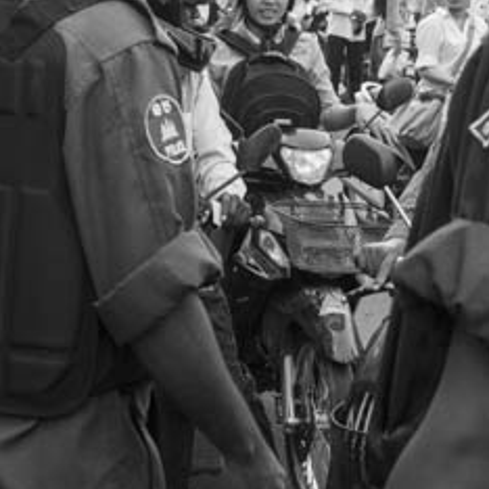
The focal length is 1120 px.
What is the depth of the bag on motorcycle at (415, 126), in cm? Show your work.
Edge pixels: (391, 122), (442, 122)
True size: about 22.6 cm
Apparent size = 442 - 391 = 51 px
Depth = focal length * true size / apparent size = 1120 * 22.6 / 51 = 496.3 cm
